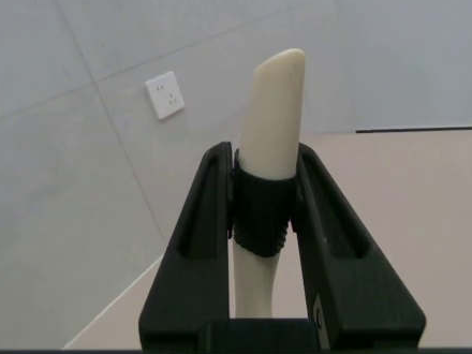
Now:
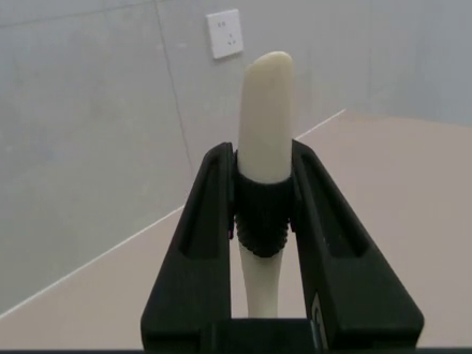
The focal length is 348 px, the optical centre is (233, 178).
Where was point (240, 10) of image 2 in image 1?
[176, 71]
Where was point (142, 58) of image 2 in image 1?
[91, 134]
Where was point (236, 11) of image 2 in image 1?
[171, 73]
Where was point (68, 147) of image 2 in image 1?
[33, 232]
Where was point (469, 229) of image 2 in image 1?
[410, 231]
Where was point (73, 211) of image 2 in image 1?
[48, 292]
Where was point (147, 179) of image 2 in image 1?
[115, 244]
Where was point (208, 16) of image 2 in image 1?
[146, 83]
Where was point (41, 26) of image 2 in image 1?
out of view
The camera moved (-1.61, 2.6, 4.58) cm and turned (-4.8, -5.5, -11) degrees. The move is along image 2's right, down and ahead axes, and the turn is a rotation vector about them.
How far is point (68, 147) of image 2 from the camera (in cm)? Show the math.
Match in image 1: (33, 232)
Lens distortion: small
With the camera's turn undone = (33, 232) rotated by (4.8, 5.5, 11) degrees = (72, 167)
Disparity in y = 167 - 147 = 20 px
Pixels from centre = 167 - 178 = -11 px
Depth = (focal length * move down - pixels from centre * move ahead) / disparity = (348 * 2.6 - (-11) * 4.58) / 20 = (904.8 - (-50.38)) / 20 = 955.18 / 20 = 47.8 cm
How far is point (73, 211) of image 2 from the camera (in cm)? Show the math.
Match in image 1: (48, 292)
Lens distortion: small
With the camera's turn undone = (48, 292) rotated by (4.8, 5.5, 11) degrees = (78, 225)
Disparity in y = 225 - 211 = 14 px
Pixels from centre = 225 - 178 = 47 px
Depth = (focal length * move down - pixels from centre * move ahead) / disparity = (348 * 2.6 - 47 * 4.58) / 14 = (904.8 - 215.26) / 14 = 689.54 / 14 = 49.3 cm
